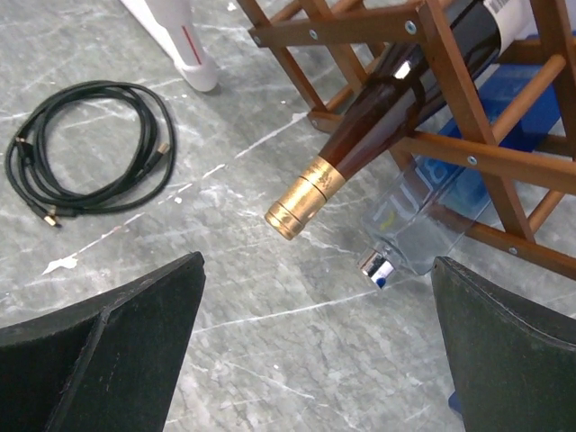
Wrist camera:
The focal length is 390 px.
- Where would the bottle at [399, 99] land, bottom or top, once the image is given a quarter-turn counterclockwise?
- Top
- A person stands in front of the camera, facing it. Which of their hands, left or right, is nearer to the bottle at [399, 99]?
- Left
